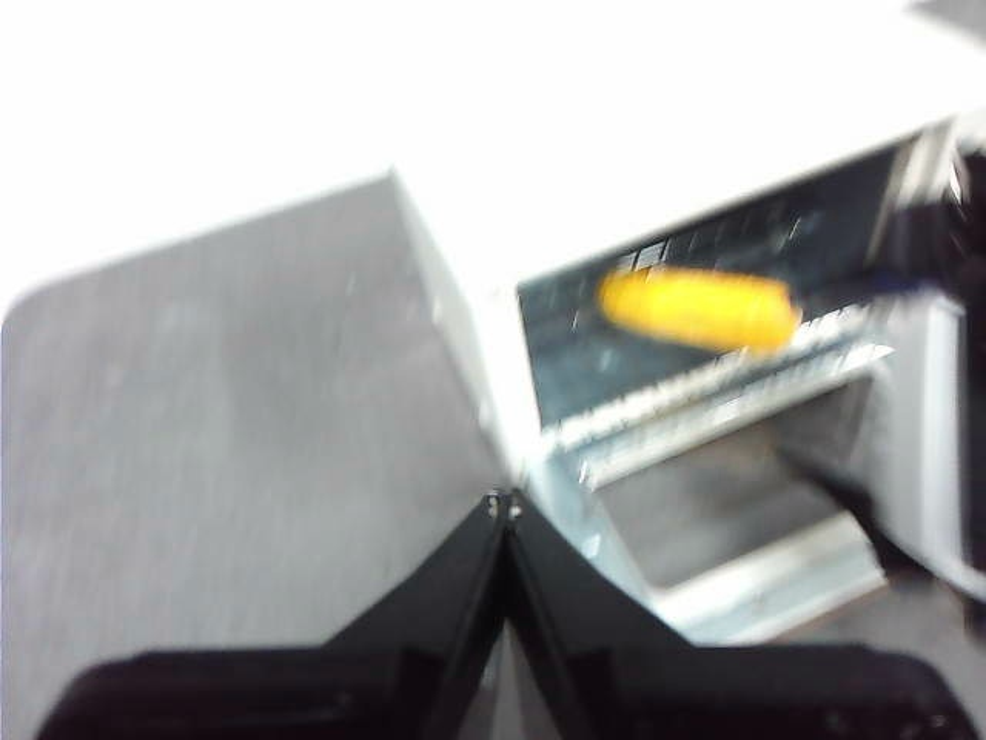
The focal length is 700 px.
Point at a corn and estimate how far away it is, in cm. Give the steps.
Pixel: (701, 309)
Opposite edges: (598, 298), (800, 320)
Span in pixels = sqrt((800 - 598)^2 + (320 - 298)^2) = 203 px
Physical span: about 13.1 cm
Depth = focal length * physical span / span in pixels = 700 * 13.1 / 203 = 45.2 cm
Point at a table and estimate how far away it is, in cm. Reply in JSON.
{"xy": [202, 433], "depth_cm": 60.9}
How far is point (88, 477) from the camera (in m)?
0.596
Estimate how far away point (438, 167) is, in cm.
44.6
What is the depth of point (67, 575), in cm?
52.9
